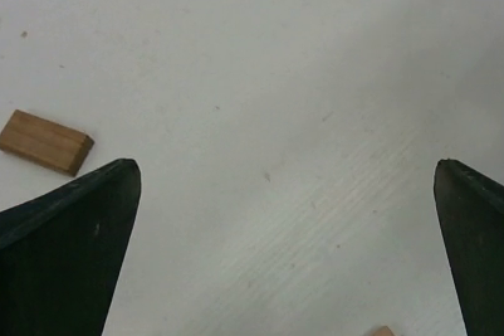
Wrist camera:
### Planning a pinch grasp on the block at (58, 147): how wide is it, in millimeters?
It's about 29 mm across.

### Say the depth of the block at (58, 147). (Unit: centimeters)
The camera is 33.7 cm from the block at (58, 147).

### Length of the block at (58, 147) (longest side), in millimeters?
It measures roughly 63 mm.

